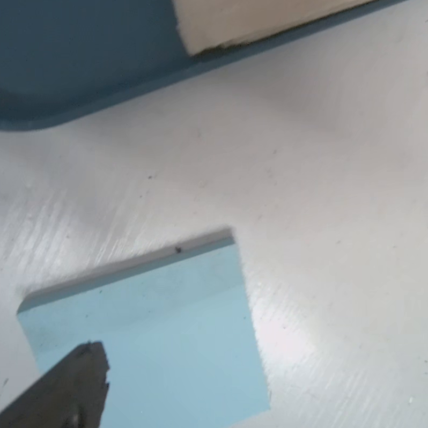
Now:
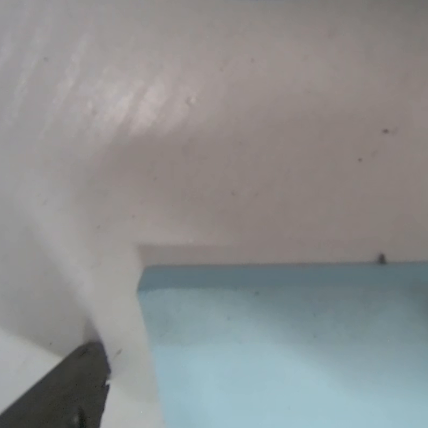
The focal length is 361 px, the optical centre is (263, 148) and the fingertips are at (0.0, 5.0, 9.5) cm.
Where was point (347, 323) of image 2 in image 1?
[164, 296]
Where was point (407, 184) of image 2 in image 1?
[174, 202]
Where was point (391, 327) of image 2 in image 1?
[194, 288]
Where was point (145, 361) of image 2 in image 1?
[33, 364]
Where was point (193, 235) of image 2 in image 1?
[52, 269]
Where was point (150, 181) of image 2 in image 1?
[12, 241]
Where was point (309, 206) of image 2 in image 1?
[121, 231]
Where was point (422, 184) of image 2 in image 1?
[183, 200]
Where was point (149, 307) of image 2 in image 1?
[27, 324]
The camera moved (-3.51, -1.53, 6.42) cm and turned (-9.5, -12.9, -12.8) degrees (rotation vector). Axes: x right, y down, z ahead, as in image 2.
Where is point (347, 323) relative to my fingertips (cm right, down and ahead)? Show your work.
In image 1: (164, 296)
Lens distortion: small
With the camera's turn undone = (164, 296) rotated by (9.5, 12.9, 12.8) degrees = (229, 211)
Parallax in x = 229 − 347 = -118 px
Pixels from centre = 229 − 263 = -34 px
Depth = (focal length × move right − pixels from centre × move ahead) / parallax = (361 × (-3.51) − (-34) × 6.42) / (-118) = (-1267.11 − (-218.28)) / (-118) = -1048.83 / (-118) = 8.9 cm
Right of the camera ≈ 2.0 cm
Down from the camera ≈ 4.0 cm
Offset = (right, down, depth) − fingertips = (2.0, 4.0, 8.9) − (0.0, 5.0, 9.5) = (2.0, -1.0, -0.6) cm
Between the fingers? maybe
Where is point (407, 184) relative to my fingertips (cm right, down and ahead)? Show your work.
In image 1: (174, 202)
Lens distortion: small
With the camera's turn undone = (174, 202) rotated by (9.5, 12.9, 12.8) degrees = (254, 130)
Parallax in x = 254 − 407 = -153 px
Pixels from centre = 254 − 263 = -9 px
Depth = (focal length × move right − pixels from centre × move ahead) / parallax = (361 × (-3.51) − (-9) × 6.42) / (-153) = (-1267.11 − (-57.78)) / (-153) = -1209.33 / (-153) = 7.9 cm
Right of the camera = (x − centre x) × depth / focal length = (407 − 263) × 7.9 / 361 = 3.2 cm
Down from the camera = (y − centre y) × depth / focal length = (184 − 148) × 7.9 / 361 = 0.8 cm
Offset = (right, down, depth) − fingertips = (3.2, 0.8, 7.9) − (0.0, 5.0, 9.5) = (3.2, -4.2, -1.6) cm
Between the fingers? no
